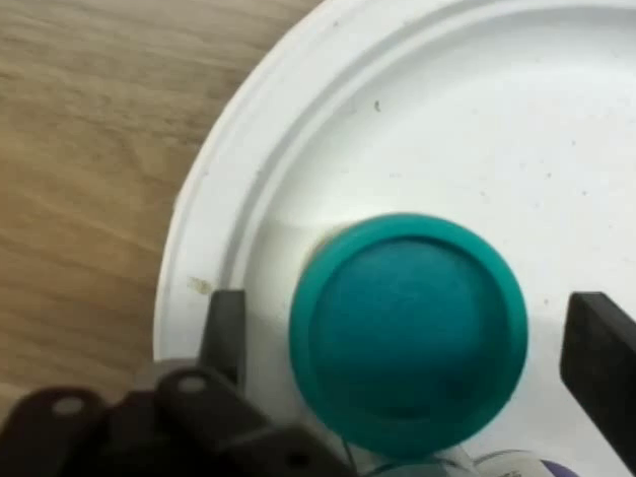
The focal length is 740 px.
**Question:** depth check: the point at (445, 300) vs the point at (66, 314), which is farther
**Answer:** point at (66, 314)

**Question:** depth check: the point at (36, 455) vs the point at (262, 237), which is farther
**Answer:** point at (262, 237)

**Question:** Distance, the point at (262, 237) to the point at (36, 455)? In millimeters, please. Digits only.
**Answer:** 99

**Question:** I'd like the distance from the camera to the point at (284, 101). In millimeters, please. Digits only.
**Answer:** 183

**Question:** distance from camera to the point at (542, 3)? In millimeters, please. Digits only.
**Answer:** 190

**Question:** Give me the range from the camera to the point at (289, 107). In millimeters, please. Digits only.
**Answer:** 183

